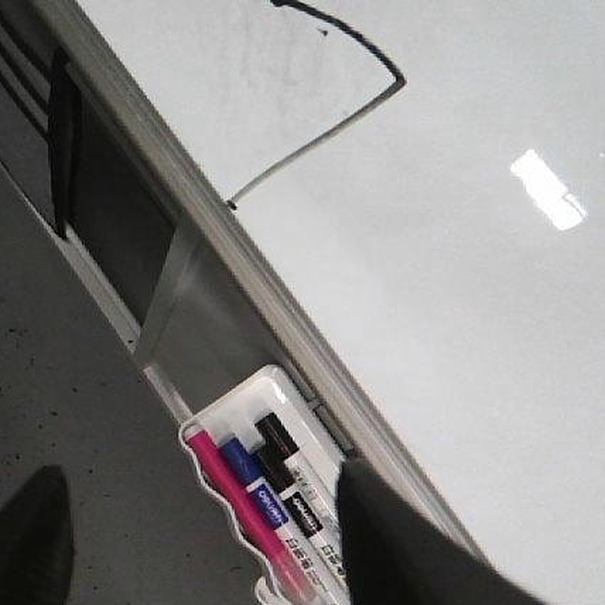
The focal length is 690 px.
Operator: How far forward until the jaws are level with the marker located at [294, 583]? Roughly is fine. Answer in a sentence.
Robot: Moving straight along its axis, the tool tip reaches the level of the marker located at [294, 583] after 25 cm.
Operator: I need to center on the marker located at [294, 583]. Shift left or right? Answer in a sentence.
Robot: Relative to the gripper, the marker located at [294, 583] is on the right.
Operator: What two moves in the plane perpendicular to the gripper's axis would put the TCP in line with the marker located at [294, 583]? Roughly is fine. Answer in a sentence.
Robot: The alignment correction needed for the marker located at [294, 583] in the gripper's own frame is 6 cm to the right and 24 cm down.
